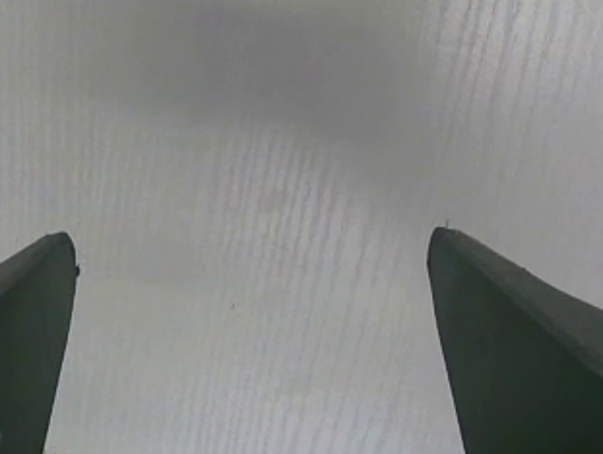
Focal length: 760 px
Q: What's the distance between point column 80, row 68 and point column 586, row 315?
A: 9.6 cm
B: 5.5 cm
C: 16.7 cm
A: C
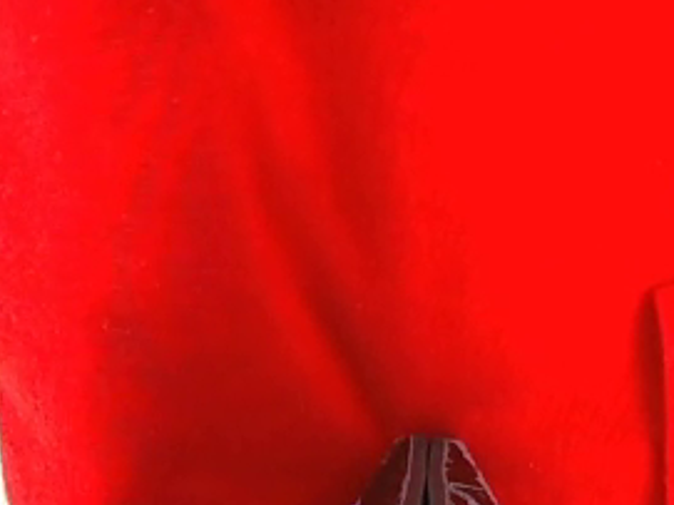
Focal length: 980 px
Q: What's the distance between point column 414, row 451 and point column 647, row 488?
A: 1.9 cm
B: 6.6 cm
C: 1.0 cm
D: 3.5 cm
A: D
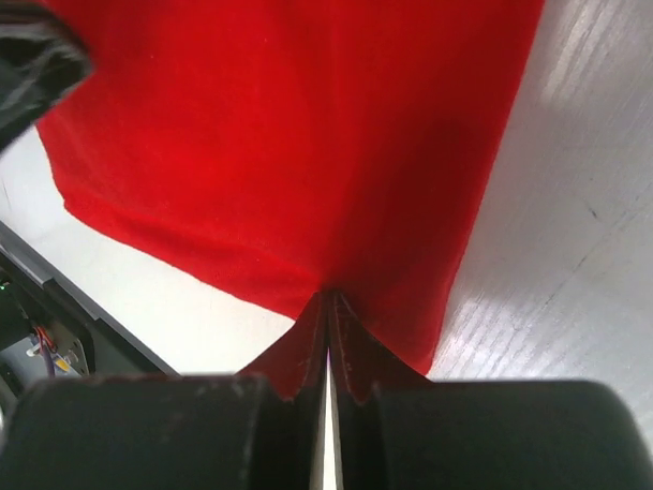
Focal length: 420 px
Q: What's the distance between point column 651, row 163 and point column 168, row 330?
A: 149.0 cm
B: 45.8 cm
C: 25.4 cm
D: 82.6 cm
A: C
